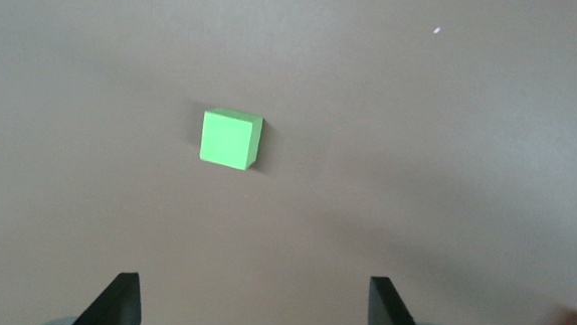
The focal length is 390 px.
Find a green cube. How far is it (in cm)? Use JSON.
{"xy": [230, 132], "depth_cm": 46.8}
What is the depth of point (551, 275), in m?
0.499
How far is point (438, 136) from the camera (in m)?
0.490
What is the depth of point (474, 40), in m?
0.465
